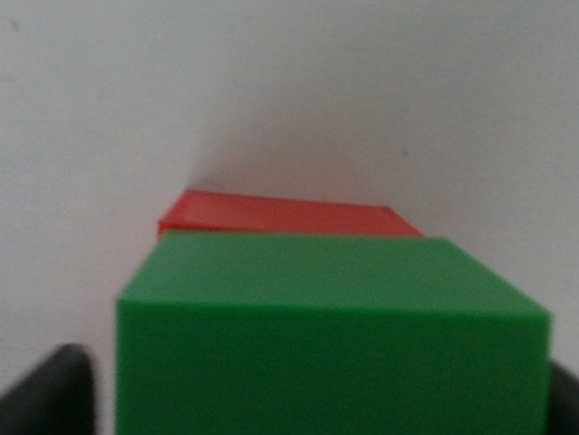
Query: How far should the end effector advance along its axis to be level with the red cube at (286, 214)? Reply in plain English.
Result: In the pointing direction, the distance still to close between the jaws and the red cube at (286, 214) is 6 centimeters.
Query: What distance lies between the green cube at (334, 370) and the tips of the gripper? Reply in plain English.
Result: Right now, the green cube at (334, 370) is 3 centimeters from the gripper tips.
